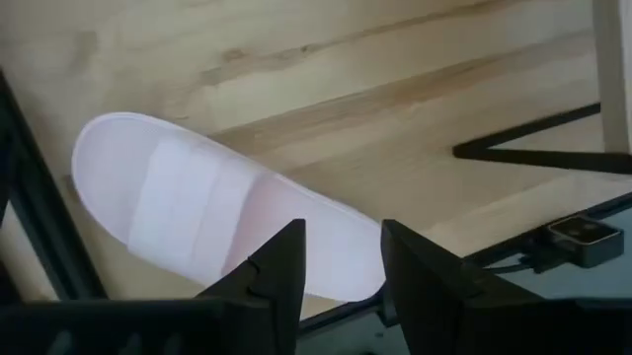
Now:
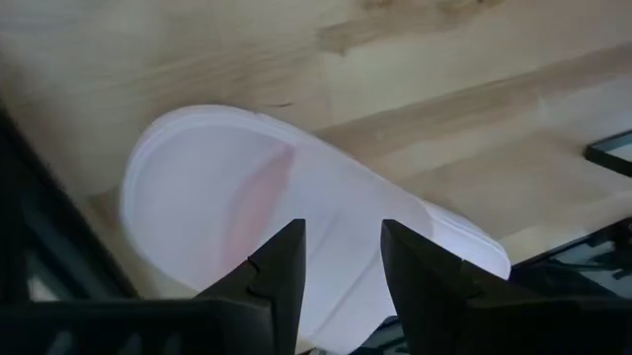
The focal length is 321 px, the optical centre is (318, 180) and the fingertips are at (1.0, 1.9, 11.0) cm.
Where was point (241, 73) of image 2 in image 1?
[155, 100]
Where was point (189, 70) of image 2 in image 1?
[125, 98]
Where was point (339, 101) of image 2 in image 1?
[220, 114]
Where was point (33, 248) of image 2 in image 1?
[27, 213]
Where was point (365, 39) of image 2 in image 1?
[229, 77]
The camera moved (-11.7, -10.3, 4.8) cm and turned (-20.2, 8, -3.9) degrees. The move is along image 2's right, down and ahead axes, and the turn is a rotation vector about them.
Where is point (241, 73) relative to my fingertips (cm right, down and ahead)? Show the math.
Same point in image 1: (155, 100)
Lens distortion: small
Without the rotation = (155, 100) rotated by (20.2, -8, 3.9) degrees = (66, -72)
Disparity in x = 66 - 241 = -175 px
Pixels from centre = 66 - 318 = -252 px
Depth = (focal length * move right - pixels from centre * move ahead) / disparity = (321 * (-11.7) - (-252) * 4.8) / (-175) = (-3755.7 - (-1209.6)) / (-175) = -2546.1 / (-175) = 14.5 cm
Right of the camera = (x - centre x) * depth / focal length = (241 - 318) * 14.5 / 321 = -3.5 cm
Down from the camera = (y - centre y) * depth / focal length = (73 - 180) * 14.5 / 321 = -4.8 cm
Offset = (right, down, depth) - fingertips = (-3.5, -4.8, 14.5) - (1.0, 1.9, 11.0) = (-4.5, -6.7, 3.5) cm
Between the fingers? no
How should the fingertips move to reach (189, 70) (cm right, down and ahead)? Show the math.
Same point in image 1: (125, 98)
Lens distortion: small
Without the rotation = (125, 98) rotated by (20.2, -8, 3.9) degrees = (22, -81)
Disparity in x = 22 - 189 = -167 px
Pixels from centre = 22 - 318 = -296 px
Depth = (focal length * move right - pixels from centre * move ahead) / disparity = (321 * (-11.7) - (-296) * 4.8) / (-167) = (-3755.7 - (-1420.8)) / (-167) = -2334.9 / (-167) = 14.0 cm
Right of the camera = (x - centre x) * depth / focal length = (189 - 318) * 14.0 / 321 = -5.6 cm
Down from the camera = (y - centre y) * depth / focal length = (70 - 180) * 14.0 / 321 = -4.8 cm
Offset = (right, down, depth) - fingertips = (-5.6, -4.8, 14.0) - (1.0, 1.9, 11.0) = (-6.6, -6.7, 3.0) cm
Between the fingers? no
